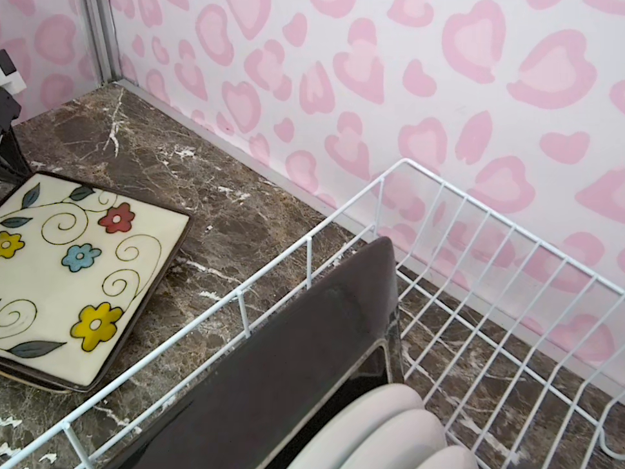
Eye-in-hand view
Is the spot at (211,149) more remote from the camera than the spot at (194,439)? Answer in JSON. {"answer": true}
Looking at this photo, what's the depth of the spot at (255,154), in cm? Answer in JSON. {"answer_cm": 64.8}
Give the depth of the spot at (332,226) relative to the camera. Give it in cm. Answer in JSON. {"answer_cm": 56.0}
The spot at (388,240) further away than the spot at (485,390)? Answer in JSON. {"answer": false}
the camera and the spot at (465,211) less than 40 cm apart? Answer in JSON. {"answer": false}
